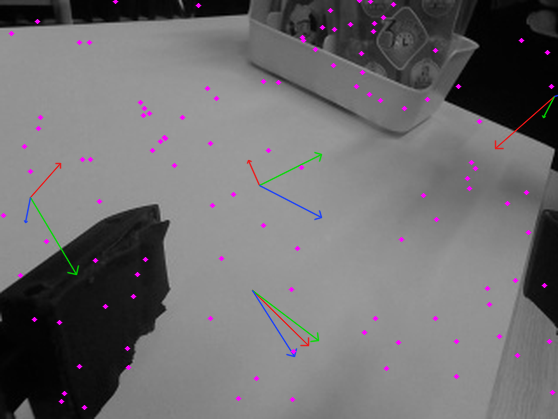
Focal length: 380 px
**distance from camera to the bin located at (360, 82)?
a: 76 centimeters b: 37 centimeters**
b: 37 centimeters

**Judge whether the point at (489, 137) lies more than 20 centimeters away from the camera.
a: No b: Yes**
b: Yes

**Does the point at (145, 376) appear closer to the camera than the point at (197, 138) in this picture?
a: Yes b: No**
a: Yes

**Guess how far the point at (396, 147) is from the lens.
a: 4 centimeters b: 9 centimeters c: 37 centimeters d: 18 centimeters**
c: 37 centimeters

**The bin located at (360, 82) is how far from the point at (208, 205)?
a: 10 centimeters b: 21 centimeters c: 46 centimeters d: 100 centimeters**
b: 21 centimeters

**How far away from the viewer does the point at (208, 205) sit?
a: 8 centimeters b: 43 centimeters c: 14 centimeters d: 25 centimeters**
d: 25 centimeters

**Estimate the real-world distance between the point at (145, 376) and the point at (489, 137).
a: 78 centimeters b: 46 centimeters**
b: 46 centimeters

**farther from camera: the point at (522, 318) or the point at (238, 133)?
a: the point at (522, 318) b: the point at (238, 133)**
b: the point at (238, 133)

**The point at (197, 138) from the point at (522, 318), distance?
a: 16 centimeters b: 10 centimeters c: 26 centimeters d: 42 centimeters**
c: 26 centimeters

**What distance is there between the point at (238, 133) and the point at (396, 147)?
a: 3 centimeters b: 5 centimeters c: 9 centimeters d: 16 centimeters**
d: 16 centimeters

